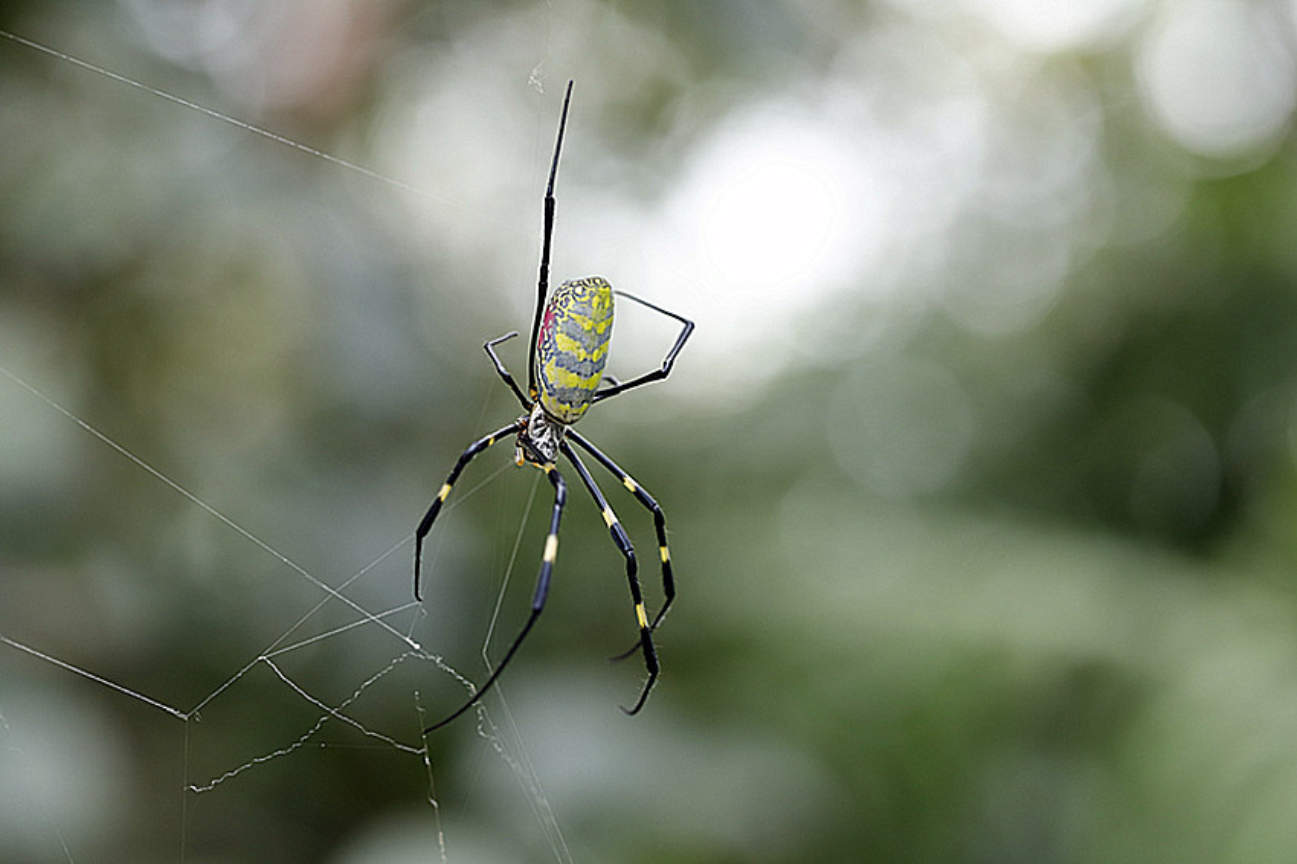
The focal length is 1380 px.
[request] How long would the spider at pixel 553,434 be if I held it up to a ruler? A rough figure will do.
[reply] About 9 cm
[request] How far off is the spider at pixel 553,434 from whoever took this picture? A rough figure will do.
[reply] About 22 cm
